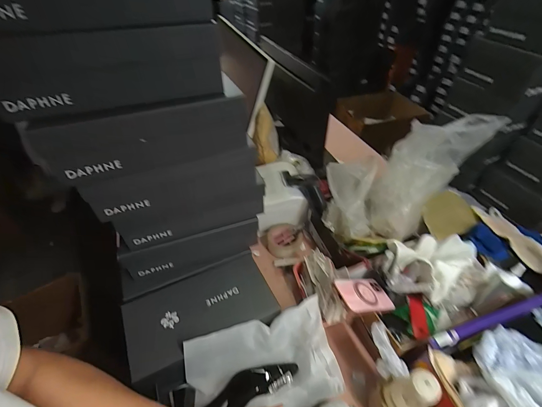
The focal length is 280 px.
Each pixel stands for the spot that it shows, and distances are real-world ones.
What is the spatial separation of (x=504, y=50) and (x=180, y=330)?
3.152 ft

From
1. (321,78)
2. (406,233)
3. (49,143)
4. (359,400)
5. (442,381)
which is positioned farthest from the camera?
(321,78)

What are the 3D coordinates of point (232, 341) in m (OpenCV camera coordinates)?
(-0.076, 0.270, 0.544)

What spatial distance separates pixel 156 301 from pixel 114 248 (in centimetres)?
137.5

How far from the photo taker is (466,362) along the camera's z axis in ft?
1.63

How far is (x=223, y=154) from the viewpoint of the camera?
48.9 cm

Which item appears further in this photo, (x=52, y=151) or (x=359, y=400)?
(x=359, y=400)

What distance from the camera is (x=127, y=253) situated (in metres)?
0.56

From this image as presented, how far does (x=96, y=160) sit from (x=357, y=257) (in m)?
0.55

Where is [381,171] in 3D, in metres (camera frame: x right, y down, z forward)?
(0.269, -0.077, 0.673)

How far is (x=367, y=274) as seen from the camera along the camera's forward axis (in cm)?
64.3

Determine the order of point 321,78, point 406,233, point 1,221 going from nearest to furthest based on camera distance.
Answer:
point 406,233, point 321,78, point 1,221

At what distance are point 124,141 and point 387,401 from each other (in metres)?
0.59

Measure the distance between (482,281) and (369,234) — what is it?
25.1 cm

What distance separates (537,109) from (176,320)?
96.5 cm

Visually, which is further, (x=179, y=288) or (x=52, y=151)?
(x=179, y=288)

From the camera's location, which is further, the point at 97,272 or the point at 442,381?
the point at 97,272

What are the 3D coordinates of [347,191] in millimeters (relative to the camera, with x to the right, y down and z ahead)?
(187, -29, 676)

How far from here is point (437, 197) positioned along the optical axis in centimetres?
75.0

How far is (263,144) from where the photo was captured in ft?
2.93

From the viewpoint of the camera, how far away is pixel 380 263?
64.6 centimetres

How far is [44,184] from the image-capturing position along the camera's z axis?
159.5cm

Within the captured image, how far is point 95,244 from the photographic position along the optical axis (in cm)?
172.3
